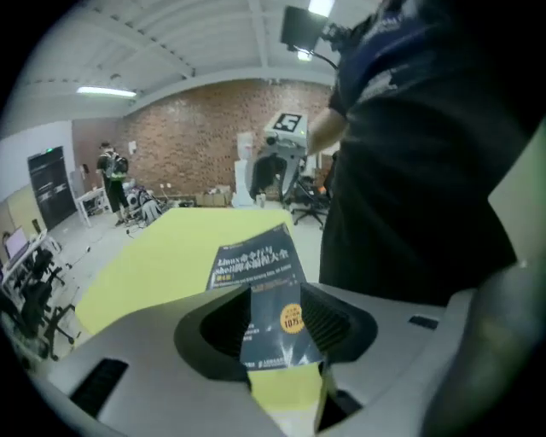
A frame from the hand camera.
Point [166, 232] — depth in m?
0.42 m
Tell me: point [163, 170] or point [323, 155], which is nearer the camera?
point [323, 155]
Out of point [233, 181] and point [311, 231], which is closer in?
point [311, 231]
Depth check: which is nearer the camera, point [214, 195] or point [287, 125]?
point [287, 125]
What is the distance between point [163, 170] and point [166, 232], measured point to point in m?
3.25 m
